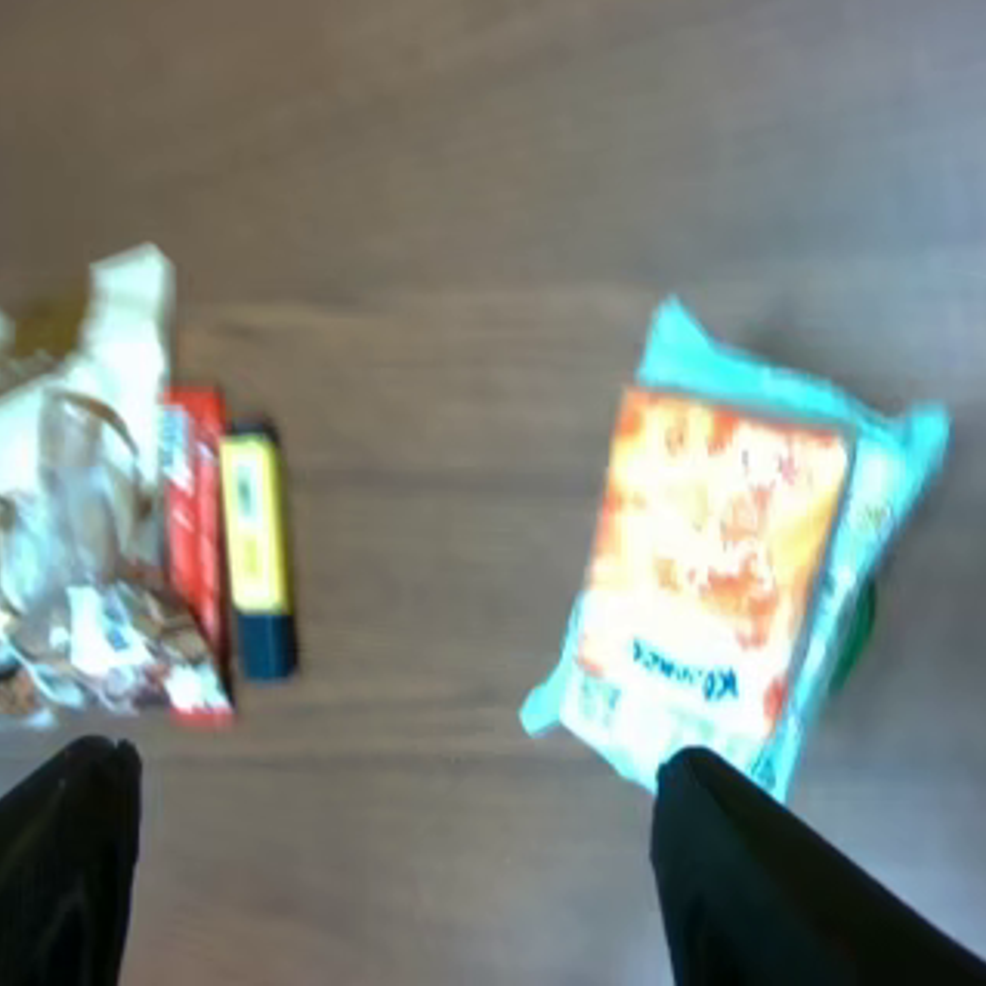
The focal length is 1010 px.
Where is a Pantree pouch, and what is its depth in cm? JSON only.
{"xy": [765, 480], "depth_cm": 22.9}
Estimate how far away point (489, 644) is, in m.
0.409
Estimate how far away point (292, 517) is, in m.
0.454
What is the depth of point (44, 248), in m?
0.526
